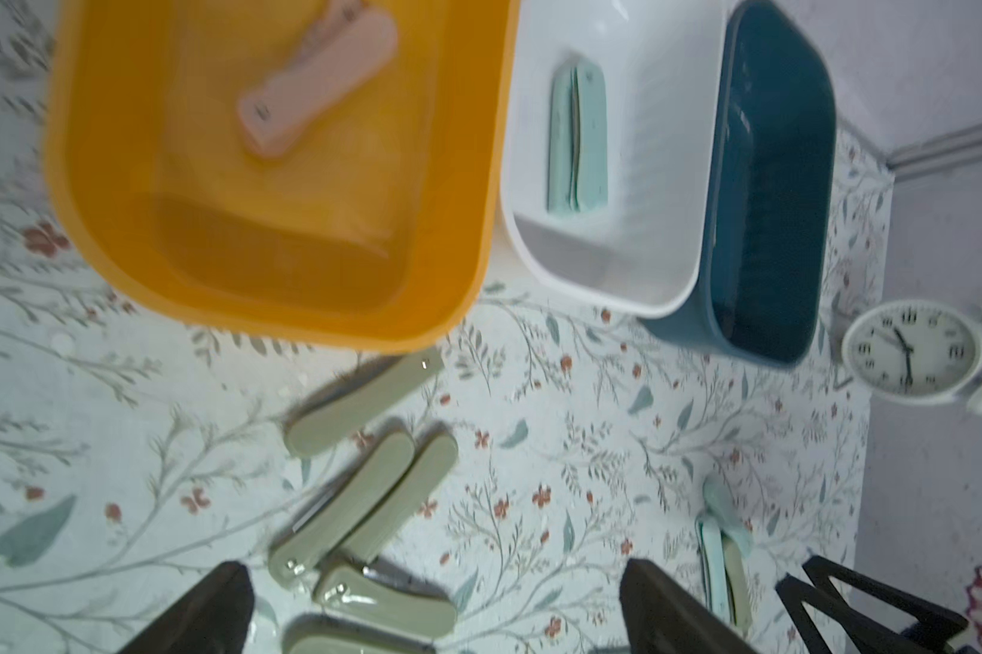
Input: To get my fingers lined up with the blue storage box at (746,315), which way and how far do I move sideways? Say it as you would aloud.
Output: Right by two hundred eighty-eight millimetres.
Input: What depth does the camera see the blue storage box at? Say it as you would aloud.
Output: Three hundred eighty-four millimetres.
